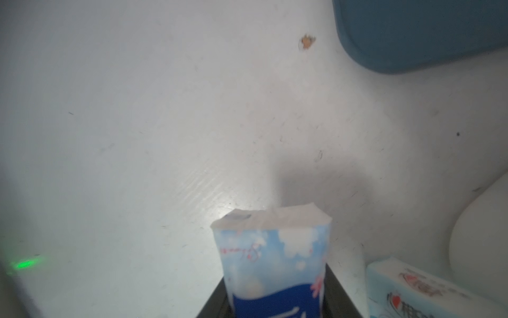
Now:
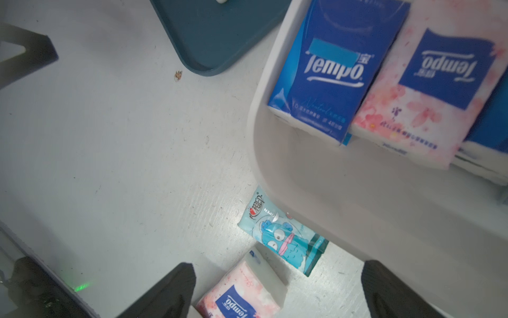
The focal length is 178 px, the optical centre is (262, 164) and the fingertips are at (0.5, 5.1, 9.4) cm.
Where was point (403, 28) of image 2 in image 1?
out of view
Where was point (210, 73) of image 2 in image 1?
[367, 63]
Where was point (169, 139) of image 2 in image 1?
[254, 128]
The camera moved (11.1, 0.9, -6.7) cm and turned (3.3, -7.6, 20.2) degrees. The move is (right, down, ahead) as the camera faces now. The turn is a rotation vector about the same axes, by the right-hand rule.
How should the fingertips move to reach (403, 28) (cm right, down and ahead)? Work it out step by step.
Match in image 1: out of view, so can't triangulate
Depth by eye ≈ 9.8 cm
Right of the camera ≈ 7.7 cm
Down from the camera ≈ -7.0 cm
Offset = (right, down, depth) - fingertips = (7.7, -7.0, 9.8) - (0.5, 5.1, 9.4) = (7.2, -12.1, 0.4) cm
Would the fingertips close on that exact spot? no
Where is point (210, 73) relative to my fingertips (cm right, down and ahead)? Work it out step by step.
Match in image 1: (367, 63)
Lens distortion: small
With the camera's turn undone = (367, 63) rotated by (-3.3, 7.6, -20.2) degrees = (353, 34)
Shift in x = 353 - 210 = 143 px
Pixels from centre = 353 - 262 = 91 px
Depth = (focal length × move right - pixels from centre × move ahead) / shift = (178 × 11.1 - 91 × (-6.7)) / 143 = (1975.8 - (-609.7)) / 143 = 2585.5 / 143 = 18.1 cm
Right of the camera ≈ -5.3 cm
Down from the camera ≈ -8.7 cm
Offset = (right, down, depth) - fingertips = (-5.3, -8.7, 18.1) - (0.5, 5.1, 9.4) = (-5.8, -13.8, 8.7) cm
Would the fingertips close on that exact spot? no
